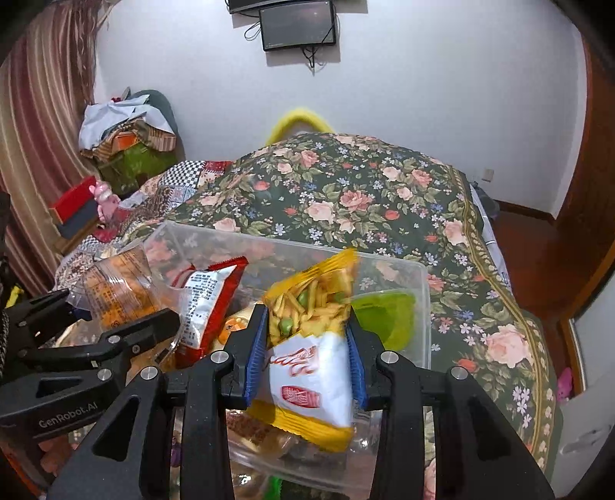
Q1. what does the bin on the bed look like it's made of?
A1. it looks like it's made of clear plastic.

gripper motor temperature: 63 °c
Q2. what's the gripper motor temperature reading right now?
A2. 63 °c

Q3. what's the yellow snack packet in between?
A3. the gripper's two blue-padded fingers

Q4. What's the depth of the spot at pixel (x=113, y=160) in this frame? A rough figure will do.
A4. In camera coordinates, the spot at pixel (x=113, y=160) has a depth of 108 cm.

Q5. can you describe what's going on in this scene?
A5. a black gripper with blue pads is holding up a snack packet in a bedroom. other packets are around it, and there's a patterned cover behind them. a striped curtain hangs to the left, and a dark box is mounted on the pale wall.

